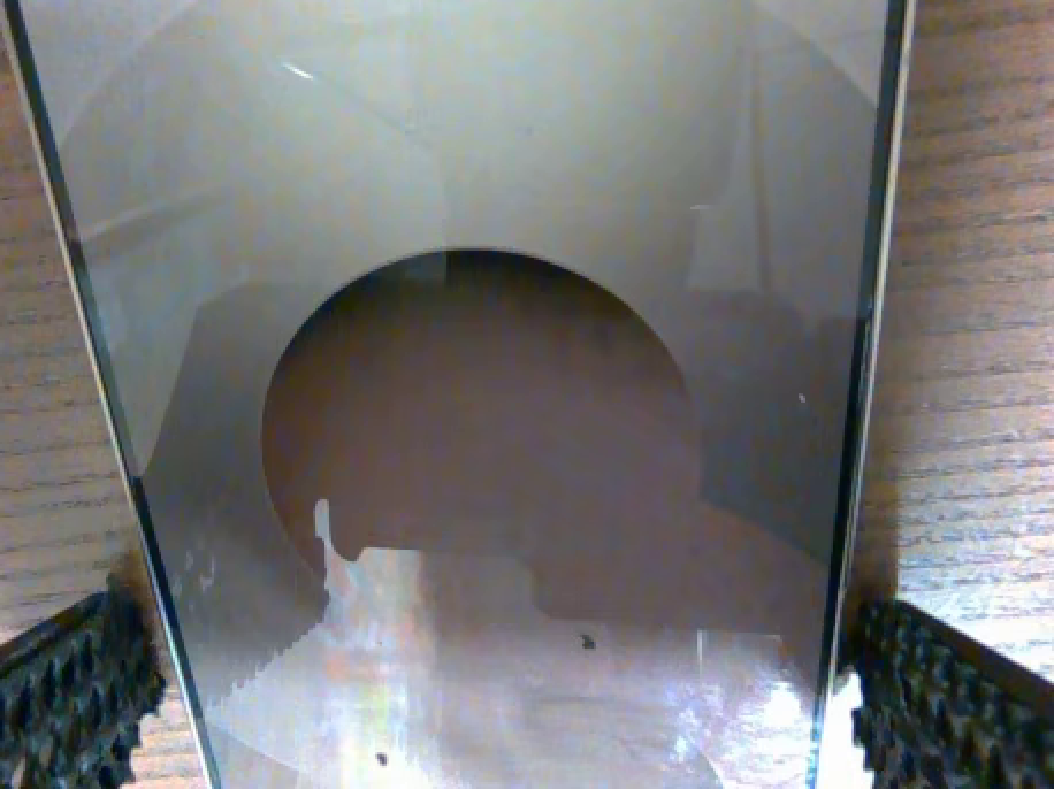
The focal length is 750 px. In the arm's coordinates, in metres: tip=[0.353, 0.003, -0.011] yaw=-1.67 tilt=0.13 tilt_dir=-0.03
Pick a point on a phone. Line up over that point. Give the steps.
Phone: pixel (472, 194)
Going straight down, the gripper lands at: (511, 640)
Error right in the image ≈ -0.004 m
Error up in the image ≈ 0.056 m
Image right, in the arm's axes = (cos(yaw), sin(yaw)) = (cos(-1.67), sin(-1.67)) = (-0.099, -0.995)
Image up, in the arm's axes = (-sin(yaw), cos(yaw)) = (0.995, -0.099)
Move = error right * image right + error up * image up = -0.004 * (-0.099, -0.995) + 0.056 * (0.995, -0.099) = (0.056, -0.002) m
Target = tip + move = (0.353, 0.003) + (0.056, -0.002) = (0.409, 0.001) m
Distance to move = sqrt(0.056^2 + (-0.002)^2) = 0.056 m
Lined up before the move (within 0.02 m)? 0.056 >= 0.02, so no
